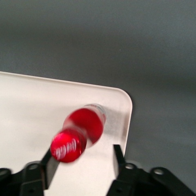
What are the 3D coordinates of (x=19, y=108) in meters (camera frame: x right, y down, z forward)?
(-0.166, 0.022, 0.326)

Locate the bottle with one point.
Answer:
(83,127)

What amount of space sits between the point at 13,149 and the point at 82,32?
285mm

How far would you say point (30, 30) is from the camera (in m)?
0.32

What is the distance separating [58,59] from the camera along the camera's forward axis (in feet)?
1.04

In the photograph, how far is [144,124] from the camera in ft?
1.01

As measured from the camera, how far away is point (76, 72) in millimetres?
314

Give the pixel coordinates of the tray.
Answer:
(9,106)

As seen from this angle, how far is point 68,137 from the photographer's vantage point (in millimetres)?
121

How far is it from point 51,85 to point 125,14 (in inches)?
7.93

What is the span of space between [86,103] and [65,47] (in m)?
0.12

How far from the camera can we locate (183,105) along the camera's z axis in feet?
0.99

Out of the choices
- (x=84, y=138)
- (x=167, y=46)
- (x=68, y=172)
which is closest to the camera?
(x=84, y=138)

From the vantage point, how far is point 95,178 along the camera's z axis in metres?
0.32

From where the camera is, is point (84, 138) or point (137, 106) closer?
point (84, 138)

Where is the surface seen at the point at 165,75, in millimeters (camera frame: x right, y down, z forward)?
(128, -44, 302)

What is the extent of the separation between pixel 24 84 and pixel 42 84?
3.9 cm

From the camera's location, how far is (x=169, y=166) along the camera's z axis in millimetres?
306

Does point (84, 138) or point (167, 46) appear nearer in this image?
point (84, 138)
